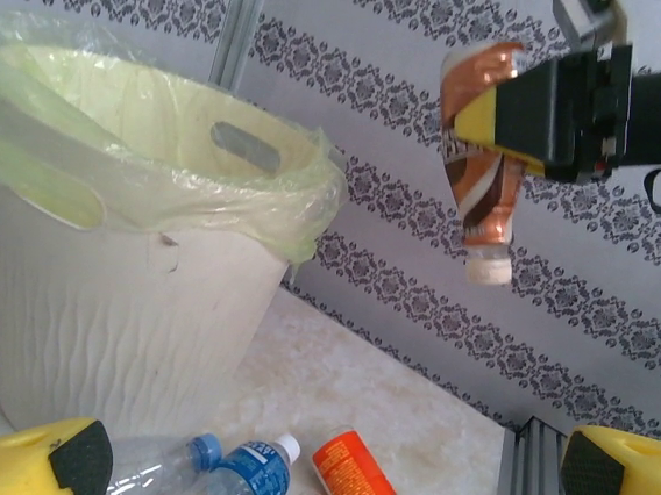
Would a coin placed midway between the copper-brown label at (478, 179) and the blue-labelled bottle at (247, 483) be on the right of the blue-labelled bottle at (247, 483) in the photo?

Yes.

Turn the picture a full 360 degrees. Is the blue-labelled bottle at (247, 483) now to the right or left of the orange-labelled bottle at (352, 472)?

Left.

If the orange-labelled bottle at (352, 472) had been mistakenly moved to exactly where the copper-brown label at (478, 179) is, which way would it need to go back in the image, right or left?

Left.

